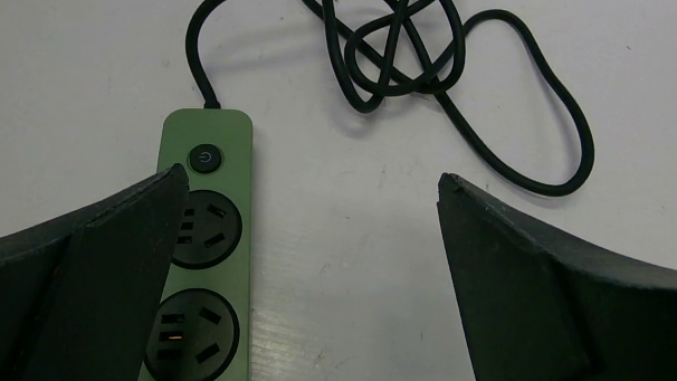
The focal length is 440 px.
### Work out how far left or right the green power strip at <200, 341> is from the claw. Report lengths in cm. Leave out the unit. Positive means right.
-4.4

